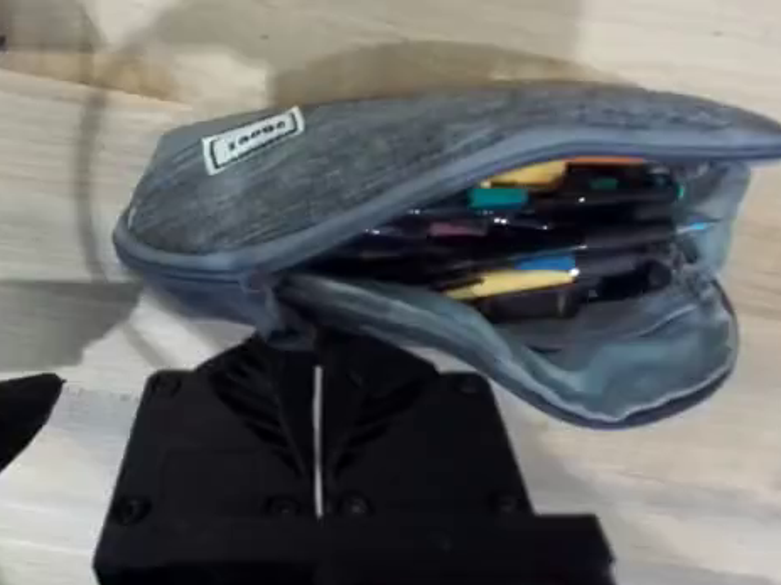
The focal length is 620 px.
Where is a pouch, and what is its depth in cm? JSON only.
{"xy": [269, 184], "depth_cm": 19.3}
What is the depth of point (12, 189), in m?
0.261
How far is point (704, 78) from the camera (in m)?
0.255
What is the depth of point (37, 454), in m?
0.302
